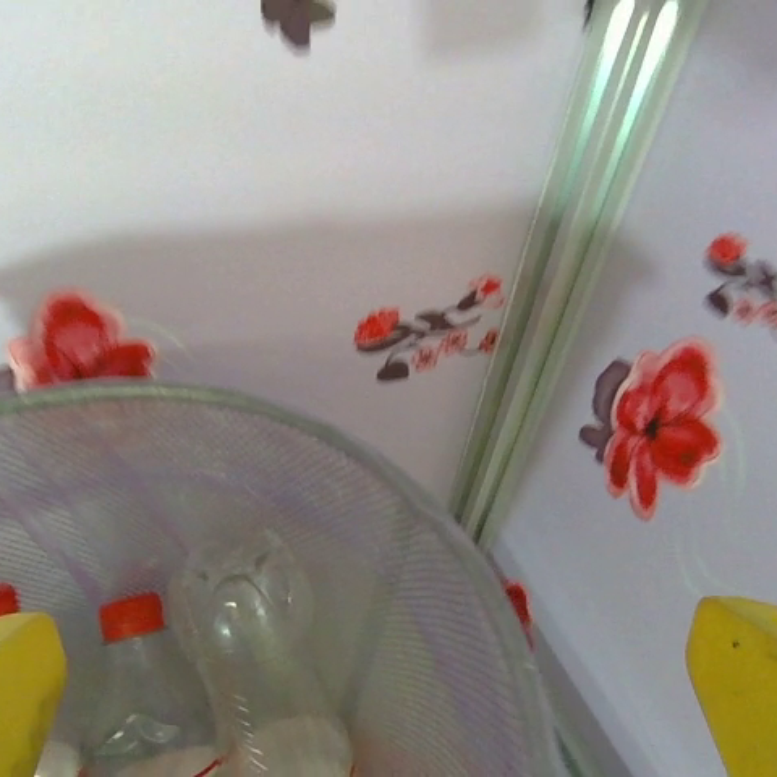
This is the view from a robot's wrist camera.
Q1. Test item: indicate whether the metal post at (577,243) is located left or right of the gripper.
A1. right

Q2. Ignoring left-right and up-down, how far ahead of the fingers along the gripper's axis is the metal post at (577,243) (m)?
A2. about 0.298 meters

